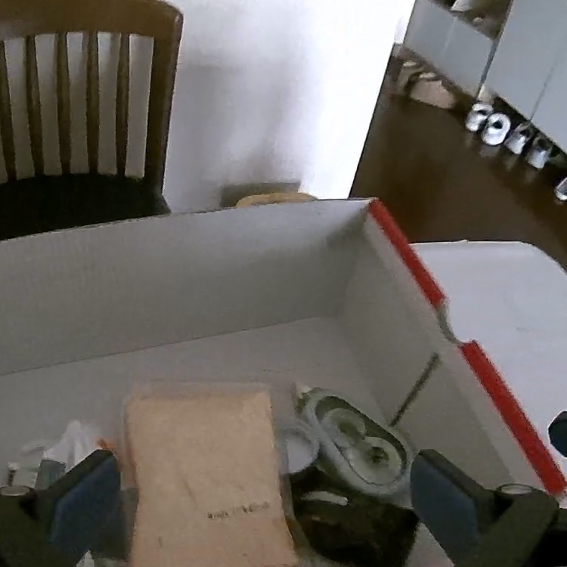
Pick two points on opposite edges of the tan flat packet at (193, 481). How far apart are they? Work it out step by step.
Real size ≈ 7.4 cm
Endpoints: (133, 486), (281, 476)
Size in the image = √((281 − 133)² + (486 − 476)²) = 148 px
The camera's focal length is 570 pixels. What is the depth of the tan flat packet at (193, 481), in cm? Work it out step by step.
Distance = focal length × real size ÷ size in the image = 570 × 7.4 ÷ 148 = 28.5 cm
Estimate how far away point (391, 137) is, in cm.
221.3
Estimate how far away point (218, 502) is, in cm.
26.3
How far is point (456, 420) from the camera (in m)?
0.29
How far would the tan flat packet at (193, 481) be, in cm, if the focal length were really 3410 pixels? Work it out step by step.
Distance = focal length × real size ÷ size in the image = 3410 × 7.4 ÷ 148 = 170.5 cm
